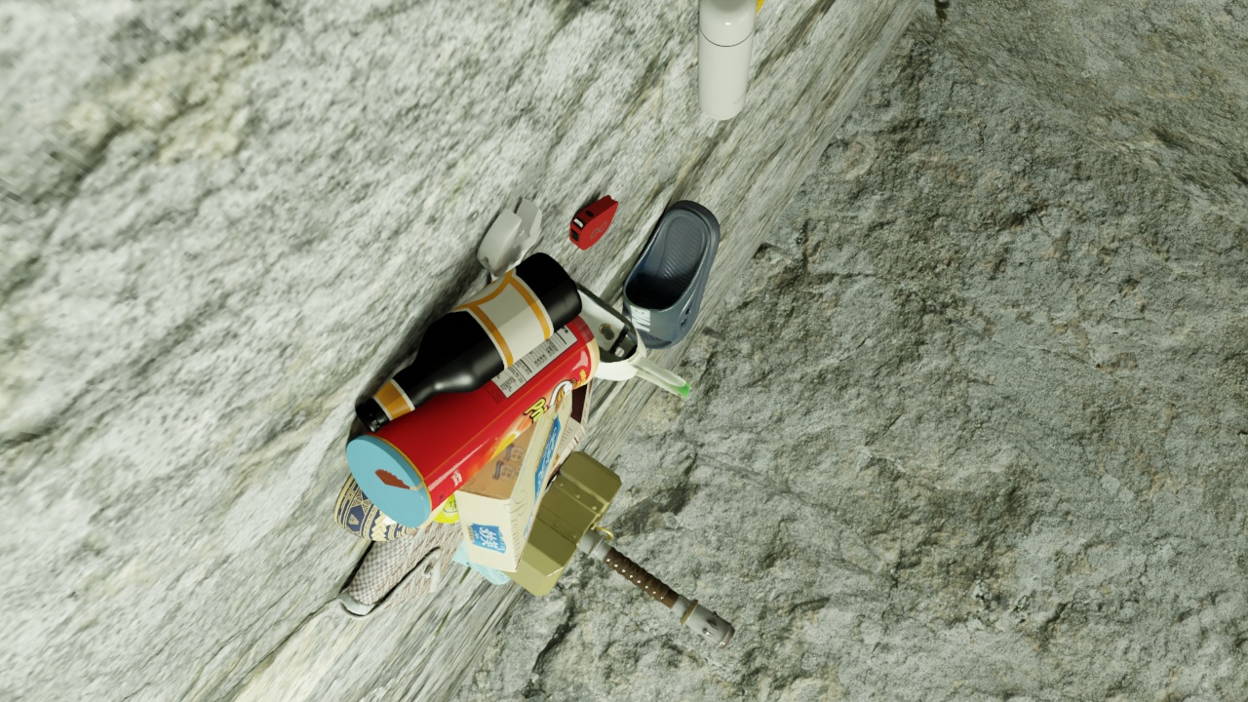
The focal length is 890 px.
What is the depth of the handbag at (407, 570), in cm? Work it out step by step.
Edge pixels: (338, 595), (459, 546)
Real span across the line of sight: about 14.1 cm
Span in pixels = sqrt((459 - 338)^2 + (595 - 546)^2) = 131 px
Depth = focal length * real span / span in pixels = 890 * 14.1 / 131 = 95.8 cm
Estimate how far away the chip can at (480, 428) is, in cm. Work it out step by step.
Edge pixels: (360, 487), (598, 359)
Real span across the line of sight: about 22.0 cm
Span in pixels = sqrt((598 - 360)^2 + (487 - 359)^2) = 270 px
Depth = focal length * real span / span in pixels = 890 * 22.0 / 270 = 72.5 cm
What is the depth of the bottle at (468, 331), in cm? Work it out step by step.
Edge pixels: (360, 422), (570, 277)
Real span across the line of sight: about 19.0 cm
Span in pixels = sqrt((570 - 360)^2 + (422 - 277)^2) = 255 px
Depth = focal length * real span / span in pixels = 890 * 19.0 / 255 = 66.3 cm
